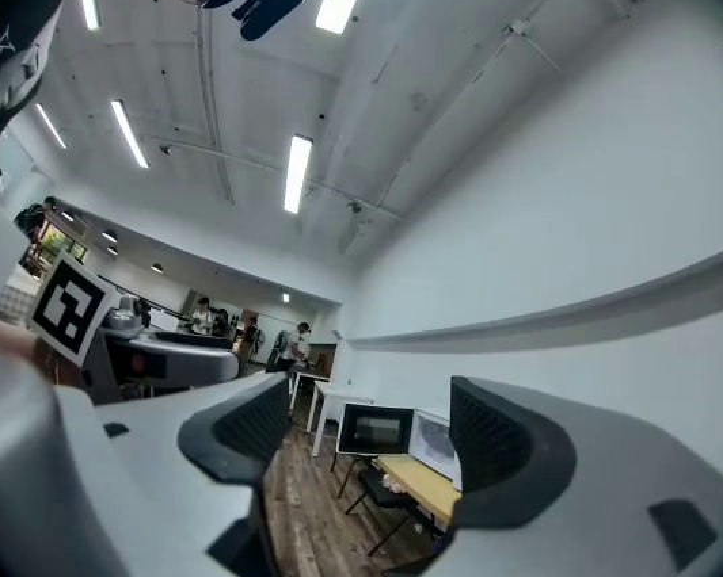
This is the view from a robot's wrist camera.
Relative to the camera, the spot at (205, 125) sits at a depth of 1.9 m.
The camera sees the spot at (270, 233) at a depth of 3.5 m.
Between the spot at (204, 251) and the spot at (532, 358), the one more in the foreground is the spot at (532, 358).
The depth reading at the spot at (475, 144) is 1.5 m.
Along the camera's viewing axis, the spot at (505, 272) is 1.0 m out.
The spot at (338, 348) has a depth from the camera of 3.4 m.
